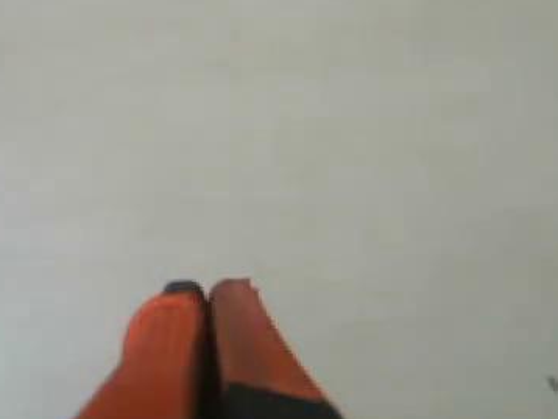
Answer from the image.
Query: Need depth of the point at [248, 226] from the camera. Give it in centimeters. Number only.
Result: 33.4
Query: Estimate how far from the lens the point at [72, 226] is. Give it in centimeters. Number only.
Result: 33.5
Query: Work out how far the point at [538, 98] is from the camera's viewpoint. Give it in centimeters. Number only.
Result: 34.3
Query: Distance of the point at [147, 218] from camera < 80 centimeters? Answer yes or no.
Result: yes
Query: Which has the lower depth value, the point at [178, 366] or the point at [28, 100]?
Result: point at [178, 366]
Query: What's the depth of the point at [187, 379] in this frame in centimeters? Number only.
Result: 8.9
